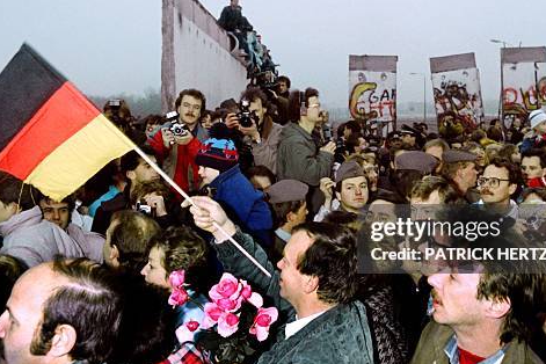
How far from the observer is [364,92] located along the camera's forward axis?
12.7 m

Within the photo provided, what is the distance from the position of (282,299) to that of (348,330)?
2.95 feet

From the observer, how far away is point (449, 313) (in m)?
2.32

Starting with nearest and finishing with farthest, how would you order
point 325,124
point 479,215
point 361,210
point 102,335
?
point 102,335, point 479,215, point 361,210, point 325,124

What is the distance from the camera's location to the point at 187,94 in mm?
5660

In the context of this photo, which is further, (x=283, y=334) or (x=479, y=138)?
(x=479, y=138)

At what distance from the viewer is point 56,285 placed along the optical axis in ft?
6.64

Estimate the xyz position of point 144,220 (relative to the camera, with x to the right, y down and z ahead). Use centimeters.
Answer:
(-69, 21, 352)

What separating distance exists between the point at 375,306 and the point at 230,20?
1170cm

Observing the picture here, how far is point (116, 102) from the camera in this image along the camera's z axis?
6.52 m

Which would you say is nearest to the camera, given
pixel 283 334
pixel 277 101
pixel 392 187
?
pixel 283 334

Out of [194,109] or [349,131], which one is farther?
[349,131]

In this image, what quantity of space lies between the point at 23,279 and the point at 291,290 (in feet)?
3.36

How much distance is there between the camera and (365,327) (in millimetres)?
2471

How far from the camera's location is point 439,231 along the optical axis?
128 inches

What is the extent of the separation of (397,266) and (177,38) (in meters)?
4.21

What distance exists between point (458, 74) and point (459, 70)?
94 millimetres

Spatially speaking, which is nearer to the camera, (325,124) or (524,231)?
(524,231)

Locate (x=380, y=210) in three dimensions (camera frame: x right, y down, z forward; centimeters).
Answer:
(72, 19, 434)

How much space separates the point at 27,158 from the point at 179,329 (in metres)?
0.98

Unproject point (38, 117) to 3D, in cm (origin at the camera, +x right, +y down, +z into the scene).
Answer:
(-99, -27, 276)

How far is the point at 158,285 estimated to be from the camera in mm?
3060

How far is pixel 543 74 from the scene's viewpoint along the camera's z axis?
13.6 m
